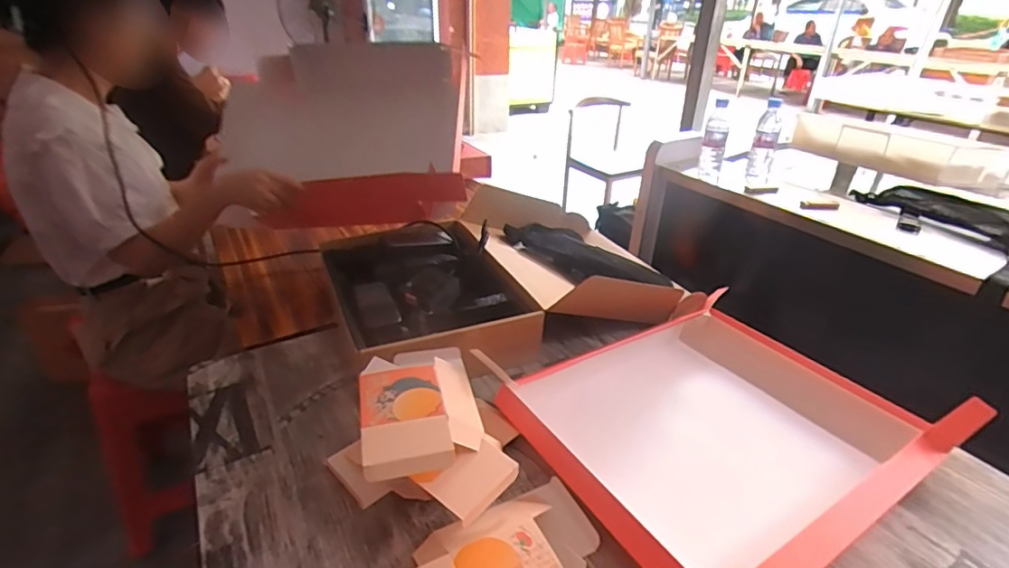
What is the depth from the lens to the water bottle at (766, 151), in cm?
125.7
